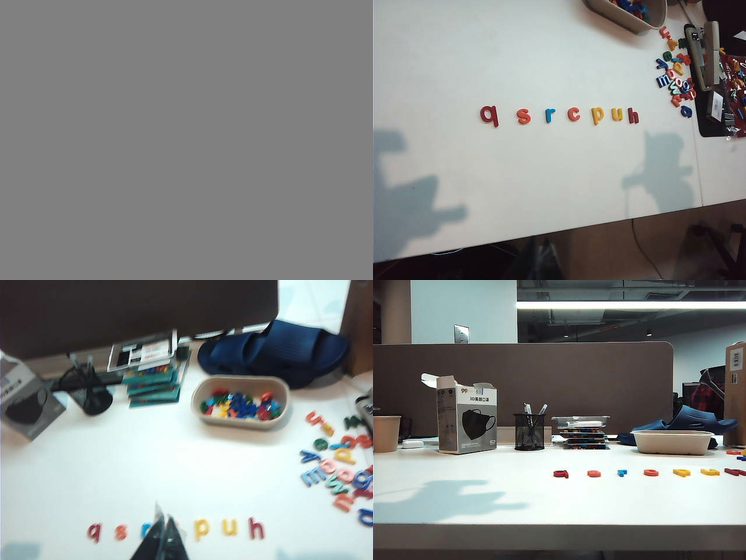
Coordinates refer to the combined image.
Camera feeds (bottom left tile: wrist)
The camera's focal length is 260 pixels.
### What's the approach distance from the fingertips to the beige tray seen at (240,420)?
Roughly 358 millimetres ahead of the tips.

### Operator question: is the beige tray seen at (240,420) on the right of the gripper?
Yes

